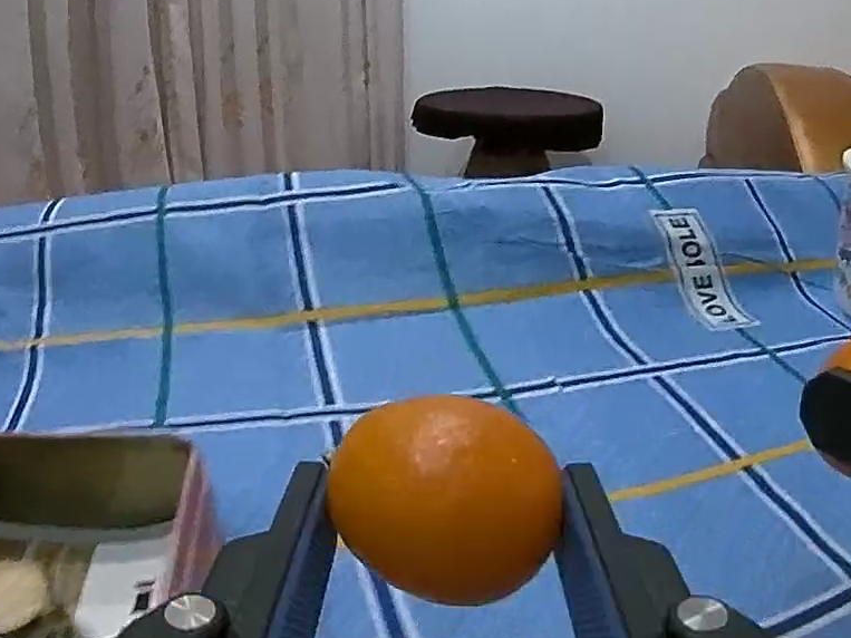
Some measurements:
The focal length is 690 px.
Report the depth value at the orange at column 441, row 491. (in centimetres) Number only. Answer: 10.1
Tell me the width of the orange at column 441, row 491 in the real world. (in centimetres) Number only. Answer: 3.8
